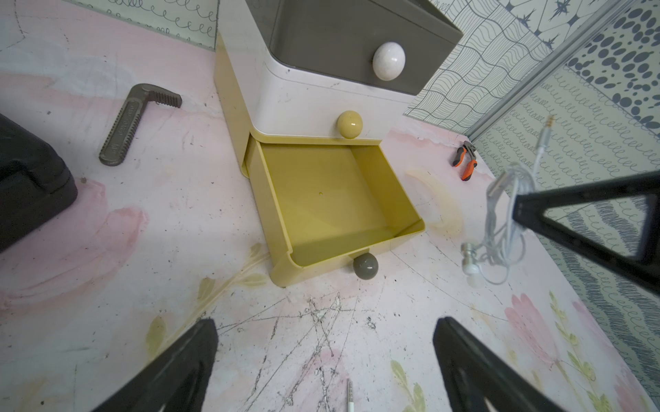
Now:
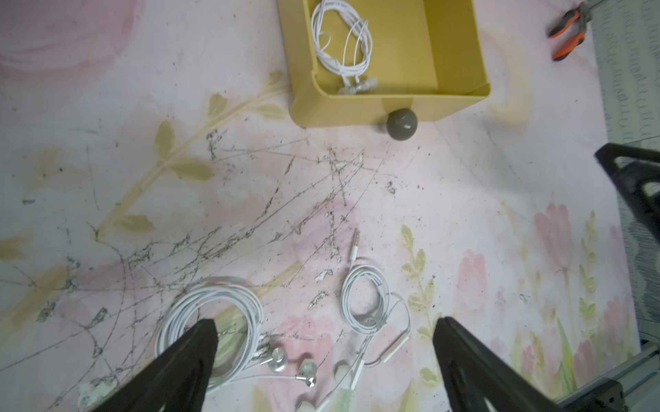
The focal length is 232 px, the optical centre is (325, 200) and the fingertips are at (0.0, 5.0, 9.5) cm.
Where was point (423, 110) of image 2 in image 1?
[380, 249]
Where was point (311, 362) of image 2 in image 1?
out of view
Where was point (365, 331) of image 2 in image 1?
out of view
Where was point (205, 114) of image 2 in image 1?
[194, 299]
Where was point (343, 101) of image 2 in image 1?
[315, 266]
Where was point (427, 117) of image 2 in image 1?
[385, 250]
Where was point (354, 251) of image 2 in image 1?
[350, 409]
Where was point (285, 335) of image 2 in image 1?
out of view
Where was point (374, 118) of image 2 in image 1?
[342, 263]
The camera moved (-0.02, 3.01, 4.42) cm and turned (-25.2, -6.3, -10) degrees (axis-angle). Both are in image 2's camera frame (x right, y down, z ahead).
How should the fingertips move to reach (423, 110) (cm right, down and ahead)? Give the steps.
Same point in image 1: (380, 249)
Lens distortion: small, but non-square pixels can throw off triangulation
Estimated depth ~ 23.9 cm
Right of the camera ~ 10.1 cm
Down from the camera ~ -8.7 cm
Offset = (right, down, depth) - fingertips = (10.1, -8.7, 23.9) - (0.0, 5.0, 9.5) = (10.1, -13.7, 14.4) cm
Between the fingers? no
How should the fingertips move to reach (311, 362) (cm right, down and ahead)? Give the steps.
Same point in image 1: out of view, so can't triangulate
Estimated depth ~ 18.8 cm
Right of the camera ~ -1.1 cm
Down from the camera ~ 12.3 cm
Offset = (right, down, depth) - fingertips = (-1.1, 12.3, 18.8) - (0.0, 5.0, 9.5) = (-1.1, 7.3, 9.3) cm
Between the fingers? no
